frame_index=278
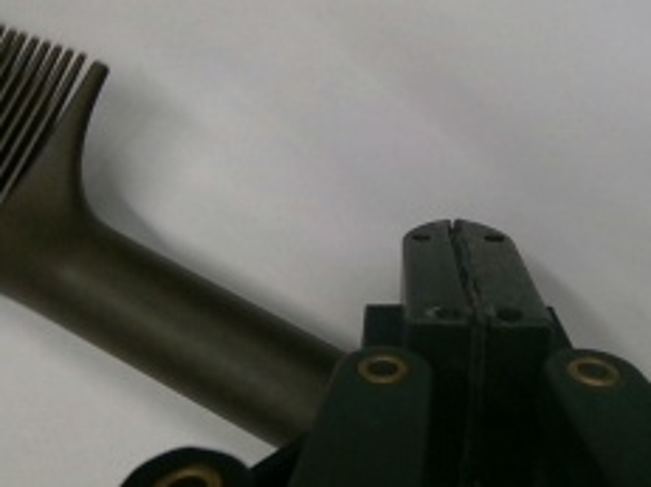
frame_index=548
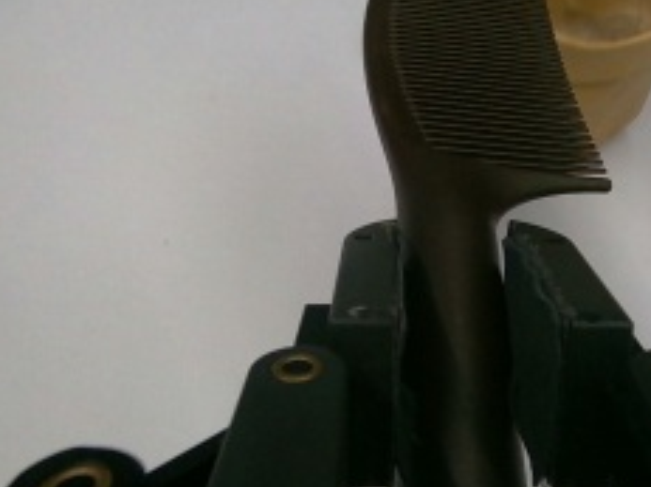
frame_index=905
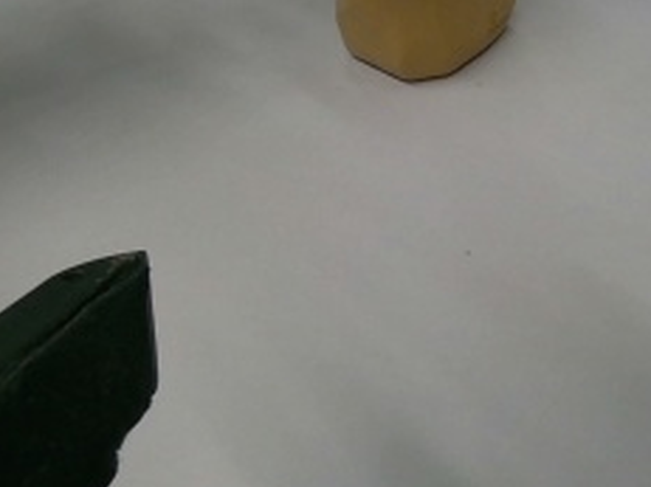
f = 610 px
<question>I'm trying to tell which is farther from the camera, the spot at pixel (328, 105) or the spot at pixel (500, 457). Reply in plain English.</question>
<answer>Between the spot at pixel (328, 105) and the spot at pixel (500, 457), the object deeper in the scene is the spot at pixel (328, 105).</answer>
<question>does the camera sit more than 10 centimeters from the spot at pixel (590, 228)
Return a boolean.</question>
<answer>True</answer>
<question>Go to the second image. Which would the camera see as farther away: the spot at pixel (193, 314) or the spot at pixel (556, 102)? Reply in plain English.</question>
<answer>Given the spot at pixel (193, 314) and the spot at pixel (556, 102), the farther one from the lens is the spot at pixel (193, 314).</answer>
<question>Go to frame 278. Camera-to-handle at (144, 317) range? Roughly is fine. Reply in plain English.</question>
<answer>Looking through the camera, the handle at (144, 317) is about 11 centimeters away.</answer>
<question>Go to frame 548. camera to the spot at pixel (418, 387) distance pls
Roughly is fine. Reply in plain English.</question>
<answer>The spot at pixel (418, 387) lies at roughly 9 centimeters from the camera.</answer>
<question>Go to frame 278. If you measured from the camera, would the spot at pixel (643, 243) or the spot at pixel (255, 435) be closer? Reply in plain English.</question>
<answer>For the spot at pixel (643, 243) versus the spot at pixel (255, 435), closer to the camera is the spot at pixel (255, 435).</answer>
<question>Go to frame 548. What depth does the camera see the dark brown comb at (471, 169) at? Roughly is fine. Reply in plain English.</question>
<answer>The distance from the camera to the dark brown comb at (471, 169) comes out to 11 centimeters.</answer>
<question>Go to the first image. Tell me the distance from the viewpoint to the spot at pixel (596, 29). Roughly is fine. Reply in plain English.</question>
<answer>The spot at pixel (596, 29) sits 14 centimeters from the camera.</answer>
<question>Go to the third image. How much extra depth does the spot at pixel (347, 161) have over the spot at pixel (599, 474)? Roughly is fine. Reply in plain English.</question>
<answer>With the spot at pixel (599, 474) set to zero depth, the spot at pixel (347, 161) sits at 10 centimeters.</answer>
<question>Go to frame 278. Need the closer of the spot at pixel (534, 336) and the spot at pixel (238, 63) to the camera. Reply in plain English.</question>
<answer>Of the spot at pixel (534, 336) and the spot at pixel (238, 63), nearest the camera position is the spot at pixel (534, 336).</answer>
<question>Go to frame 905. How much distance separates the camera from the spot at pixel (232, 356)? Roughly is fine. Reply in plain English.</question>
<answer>Measured from the camera, the spot at pixel (232, 356) is 21 centimeters away.</answer>
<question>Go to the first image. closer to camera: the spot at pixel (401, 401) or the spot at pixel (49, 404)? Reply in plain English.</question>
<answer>Between the spot at pixel (401, 401) and the spot at pixel (49, 404), the one that comes first in depth is the spot at pixel (401, 401).</answer>
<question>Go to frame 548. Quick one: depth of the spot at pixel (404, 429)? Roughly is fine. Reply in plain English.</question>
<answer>From the lens, the spot at pixel (404, 429) is about 8 centimeters away.</answer>
